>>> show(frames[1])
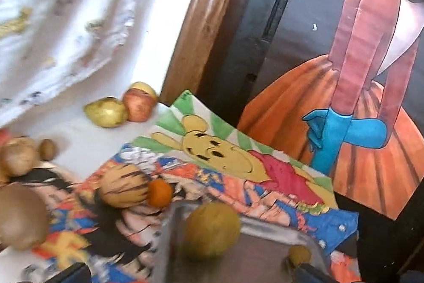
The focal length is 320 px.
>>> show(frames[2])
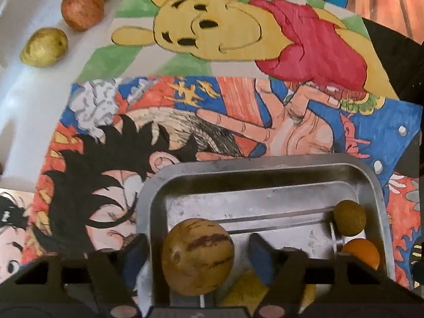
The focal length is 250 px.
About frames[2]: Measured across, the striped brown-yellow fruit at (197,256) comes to 4.5 centimeters.
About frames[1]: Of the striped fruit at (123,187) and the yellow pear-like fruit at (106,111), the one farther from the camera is the yellow pear-like fruit.
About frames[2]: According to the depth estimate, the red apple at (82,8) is 24.1 centimeters from the camera.
